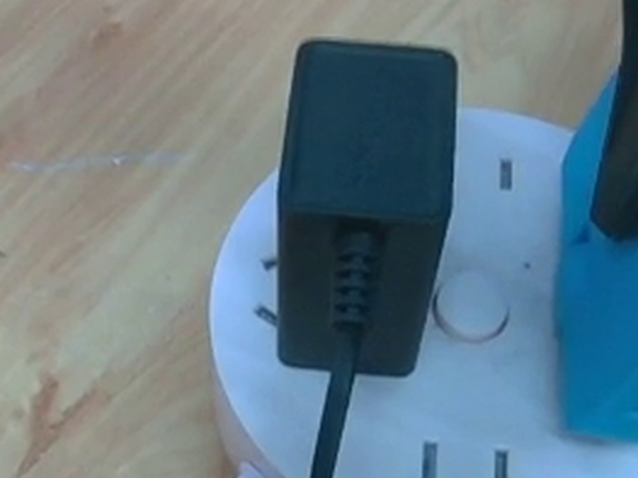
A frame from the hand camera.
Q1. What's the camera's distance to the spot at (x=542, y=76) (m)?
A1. Around 0.278 meters

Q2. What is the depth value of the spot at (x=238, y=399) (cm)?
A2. Around 19.1 centimeters

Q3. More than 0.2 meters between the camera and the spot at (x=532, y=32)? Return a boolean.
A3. True

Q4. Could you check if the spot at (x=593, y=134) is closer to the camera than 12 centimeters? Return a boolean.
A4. False

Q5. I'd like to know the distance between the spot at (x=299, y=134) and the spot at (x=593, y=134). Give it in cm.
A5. Around 6.5 centimeters

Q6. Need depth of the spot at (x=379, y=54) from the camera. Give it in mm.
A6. Around 171 millimeters

